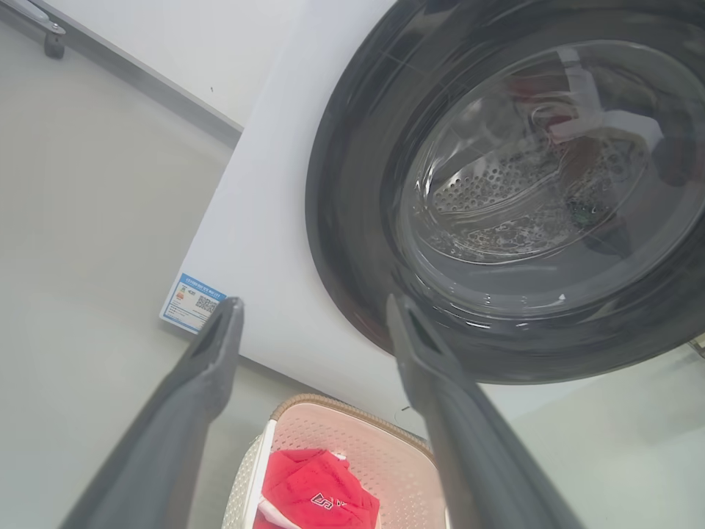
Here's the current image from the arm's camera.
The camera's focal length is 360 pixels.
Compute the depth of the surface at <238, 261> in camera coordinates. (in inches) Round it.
The depth is 18 in.
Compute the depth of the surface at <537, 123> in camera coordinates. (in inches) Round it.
The depth is 15 in.
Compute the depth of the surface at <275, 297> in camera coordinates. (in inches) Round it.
The depth is 19 in.
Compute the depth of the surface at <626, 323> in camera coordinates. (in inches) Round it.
The depth is 17 in.
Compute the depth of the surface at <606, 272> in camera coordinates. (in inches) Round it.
The depth is 17 in.
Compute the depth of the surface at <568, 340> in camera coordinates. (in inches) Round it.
The depth is 17 in.
